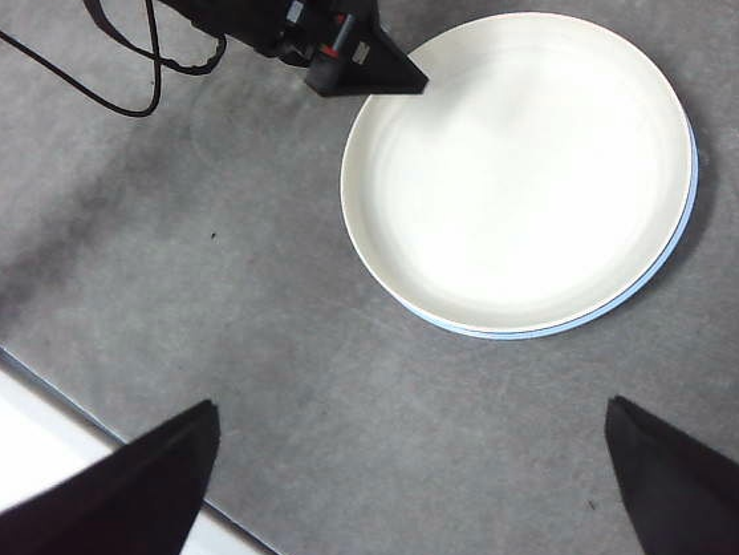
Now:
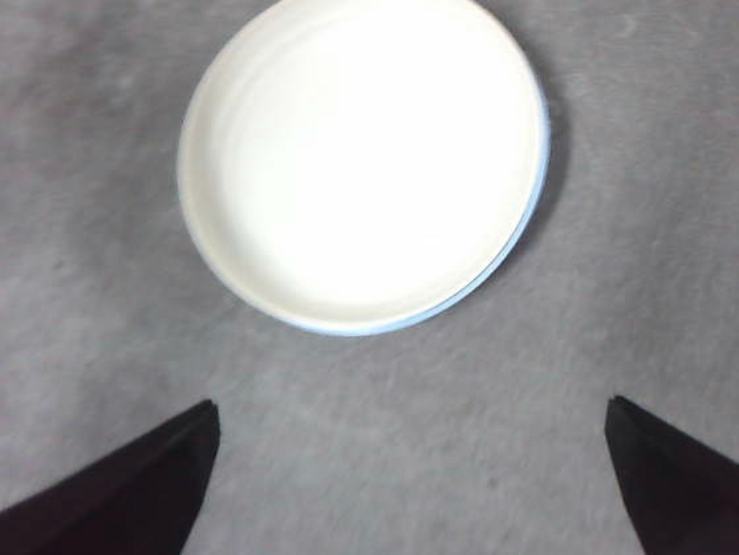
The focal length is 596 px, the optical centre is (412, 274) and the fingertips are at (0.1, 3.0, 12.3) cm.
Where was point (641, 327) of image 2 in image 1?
out of view
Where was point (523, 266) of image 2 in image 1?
[652, 302]
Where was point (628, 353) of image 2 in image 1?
out of view
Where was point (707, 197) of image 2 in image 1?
out of view
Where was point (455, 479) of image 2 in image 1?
[554, 494]
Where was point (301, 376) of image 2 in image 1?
[417, 368]
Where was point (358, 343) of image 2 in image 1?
[475, 348]
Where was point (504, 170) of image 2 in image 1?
[645, 209]
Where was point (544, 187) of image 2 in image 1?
[685, 231]
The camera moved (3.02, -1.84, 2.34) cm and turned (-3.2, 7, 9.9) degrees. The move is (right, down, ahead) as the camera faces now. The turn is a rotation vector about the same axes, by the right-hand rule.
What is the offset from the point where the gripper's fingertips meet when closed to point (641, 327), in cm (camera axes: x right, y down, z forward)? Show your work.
Same point in image 1: out of view, so can't triangulate
Depth ≈ 29.9 cm
Right of the camera = (x - centre x) × depth / focal length = (641 - 412) × 29.9 / 596 = 11.5 cm
Down from the camera = (y - centre y) × depth / focal length = (327 - 274) × 29.9 / 596 = 2.7 cm
From the fingertips = (right, down, depth) - fingertips = (11.5, 2.7, 29.9) - (0.1, 3.0, 12.3) = (11.4, -0.3, 17.6) cm
Between the fingers? no
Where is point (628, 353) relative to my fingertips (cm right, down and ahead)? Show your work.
Same point in image 1: out of view, so can't triangulate
Depth ≈ 29.8 cm
Right of the camera = (x - centre x) × depth / focal length = (628 - 412) × 29.8 / 596 = 10.8 cm
Down from the camera = (y - centre y) × depth / focal length = (353 - 274) × 29.8 / 596 = 4.0 cm
From the fingertips = (right, down, depth) - fingertips = (10.8, 4.0, 29.8) - (0.1, 3.0, 12.3) = (10.7, 1.0, 17.5) cm
Between the fingers? no
